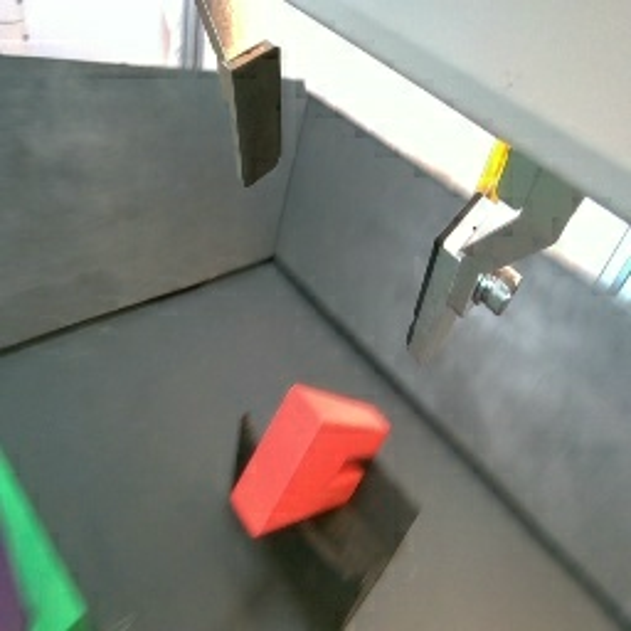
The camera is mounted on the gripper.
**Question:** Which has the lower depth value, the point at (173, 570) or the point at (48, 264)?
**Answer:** The point at (173, 570)

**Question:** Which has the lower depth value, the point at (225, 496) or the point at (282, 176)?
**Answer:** The point at (225, 496)

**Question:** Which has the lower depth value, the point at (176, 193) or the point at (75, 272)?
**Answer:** The point at (75, 272)

